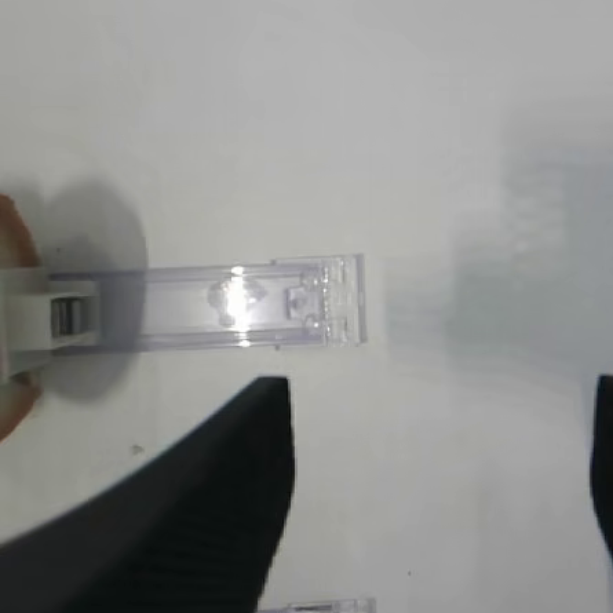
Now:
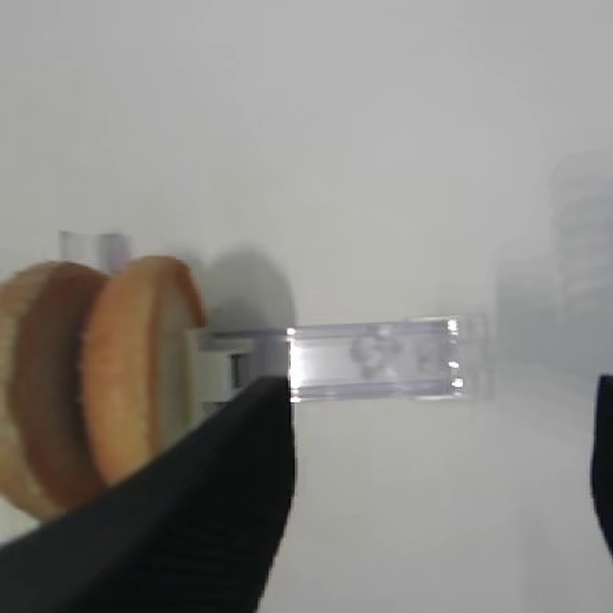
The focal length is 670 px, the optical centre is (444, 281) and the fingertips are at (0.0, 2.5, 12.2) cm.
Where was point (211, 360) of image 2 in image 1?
[29, 303]
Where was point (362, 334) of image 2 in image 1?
[223, 277]
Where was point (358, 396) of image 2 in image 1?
[215, 345]
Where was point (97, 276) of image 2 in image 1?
out of view
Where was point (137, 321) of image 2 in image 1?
out of view
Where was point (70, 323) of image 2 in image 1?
out of view
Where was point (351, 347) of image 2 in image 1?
[209, 292]
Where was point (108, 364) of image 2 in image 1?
out of view
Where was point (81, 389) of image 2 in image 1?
out of view
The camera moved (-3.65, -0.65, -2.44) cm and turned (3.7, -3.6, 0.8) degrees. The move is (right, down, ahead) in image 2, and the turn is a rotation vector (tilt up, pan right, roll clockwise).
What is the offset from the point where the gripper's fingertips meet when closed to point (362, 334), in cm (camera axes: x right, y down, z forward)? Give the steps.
Same point in image 1: (223, 277)
Lens distortion: small
Without the rotation = (223, 277) rotated by (-3.7, 3.6, -0.8) degrees = (269, 323)
Disparity in x = 269 - 362 = -93 px
Pixels from centre = 269 - 444 = -175 px
Depth = (focal length × move right - pixels from centre × move ahead) / disparity = (670 × (-3.65) - (-175) × (-2.44)) / (-93) = (-2445.5 - 427) / (-93) = -2872.5 / (-93) = 30.9 cm
Right of the camera = (x - centre x) × depth / focal length = (362 - 444) × 30.9 / 670 = -3.8 cm
Down from the camera = (y - centre y) × depth / focal length = (334 - 281) × 30.9 / 670 = 2.4 cm
Offset = (right, down, depth) - fingertips = (-3.8, 2.4, 30.9) - (0.0, 2.5, 12.2) = (-3.8, -0.1, 18.7) cm
Between the fingers? no
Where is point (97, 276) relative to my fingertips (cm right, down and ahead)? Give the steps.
Same point in image 1: out of view, so can't triangulate
Depth by eye ≈ 26.0 cm
Right of the camera ≈ -13.3 cm
Down from the camera ≈ -0.2 cm
Offset = (right, down, depth) - fingertips = (-13.3, -0.2, 26.0) - (0.0, 2.5, 12.2) = (-13.3, -2.7, 13.8) cm
Between the fingers? no
